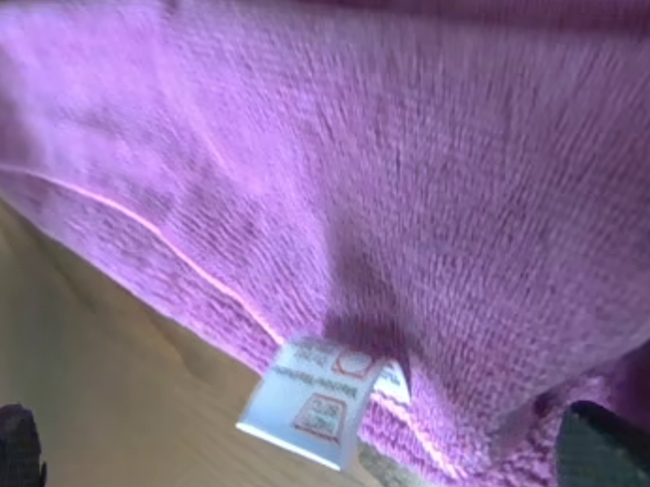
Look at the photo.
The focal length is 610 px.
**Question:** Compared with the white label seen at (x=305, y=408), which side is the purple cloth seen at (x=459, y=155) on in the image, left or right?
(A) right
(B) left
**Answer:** (A) right

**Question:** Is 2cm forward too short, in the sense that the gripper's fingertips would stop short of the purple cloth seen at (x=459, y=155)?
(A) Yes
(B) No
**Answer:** (A) Yes

